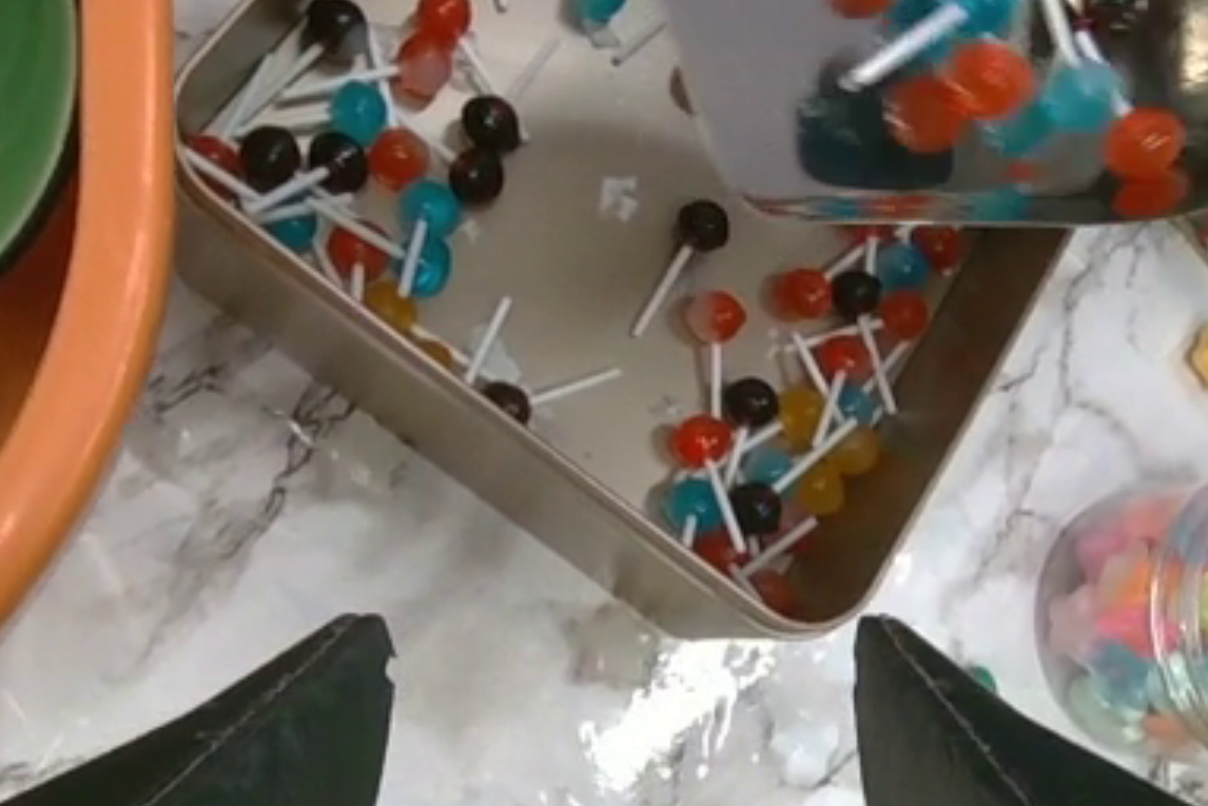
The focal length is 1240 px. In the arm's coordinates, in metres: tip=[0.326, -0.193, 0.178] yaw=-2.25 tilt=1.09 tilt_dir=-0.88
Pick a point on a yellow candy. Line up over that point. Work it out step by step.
Yellow candy: pixel (855, 456)
Going straight down, the gripper lands at: (392, 679)
Offset right in the picture ≈ 0.117 m
Offset up in the picture ≈ 0.059 m
Picture right, in the arm's axes = (cos(yaw), sin(yaw)) = (cos(-2.25), sin(-2.25)) = (-0.628, -0.778)
Picture up, in the arm's axes = (-sin(yaw), cos(yaw)) = (0.778, -0.628)
Move = offset right · picture right + offset up · picture up = 0.117 · (-0.628, -0.778) + 0.059 · (0.778, -0.628) = (-0.028, -0.128) m
Target = tip + move = (0.326, -0.193) + (-0.028, -0.128) = (0.298, -0.321) m
Length of the move = √((-0.028)² + (-0.128)²) = 0.131 m
Already lined up (within 0.02 m)? 0.131 ≥ 0.02, so no
